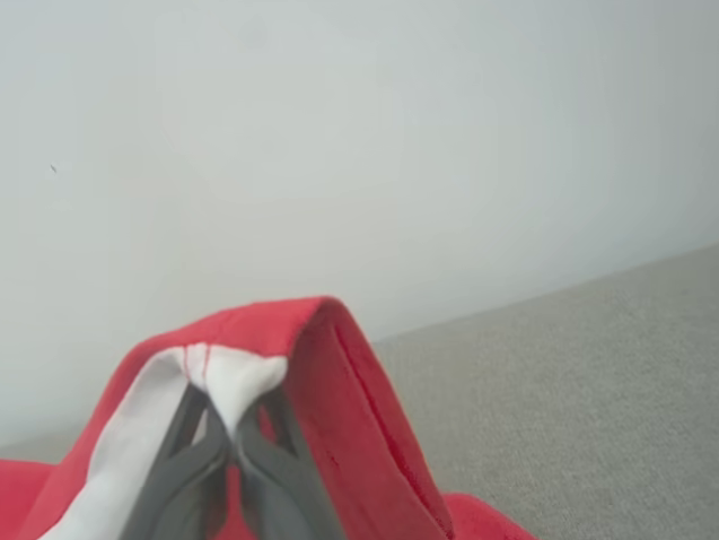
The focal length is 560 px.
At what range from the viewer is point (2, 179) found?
0.601m

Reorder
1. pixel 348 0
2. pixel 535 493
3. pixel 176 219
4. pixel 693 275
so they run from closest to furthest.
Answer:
pixel 535 493, pixel 693 275, pixel 348 0, pixel 176 219

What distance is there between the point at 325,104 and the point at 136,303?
12.79 inches

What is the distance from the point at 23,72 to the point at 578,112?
0.567 m

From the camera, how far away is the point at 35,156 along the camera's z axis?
59.3cm

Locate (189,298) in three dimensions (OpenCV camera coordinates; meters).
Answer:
(-0.208, 0.033, 0.658)

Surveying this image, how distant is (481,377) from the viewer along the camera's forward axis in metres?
0.414

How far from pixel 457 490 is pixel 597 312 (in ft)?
0.682

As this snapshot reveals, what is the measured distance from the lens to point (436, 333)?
1.633ft

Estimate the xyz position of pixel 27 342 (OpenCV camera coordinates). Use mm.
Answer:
(-449, 93, 677)

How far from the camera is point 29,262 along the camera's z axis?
637 millimetres

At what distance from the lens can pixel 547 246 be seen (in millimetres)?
643

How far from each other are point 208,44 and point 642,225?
0.481 m

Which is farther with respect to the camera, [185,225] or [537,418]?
[185,225]

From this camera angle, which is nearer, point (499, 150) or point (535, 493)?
point (535, 493)

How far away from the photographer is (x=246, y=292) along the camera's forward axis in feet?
2.132

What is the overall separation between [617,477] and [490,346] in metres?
0.163

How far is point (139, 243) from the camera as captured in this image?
63.2 centimetres

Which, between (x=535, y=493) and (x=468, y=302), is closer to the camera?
(x=535, y=493)

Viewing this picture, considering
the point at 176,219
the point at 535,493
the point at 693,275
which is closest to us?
the point at 535,493

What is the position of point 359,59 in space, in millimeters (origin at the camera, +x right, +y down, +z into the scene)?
(-3, -201, 574)

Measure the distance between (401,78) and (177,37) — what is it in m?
0.224

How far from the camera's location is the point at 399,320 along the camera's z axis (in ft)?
2.206
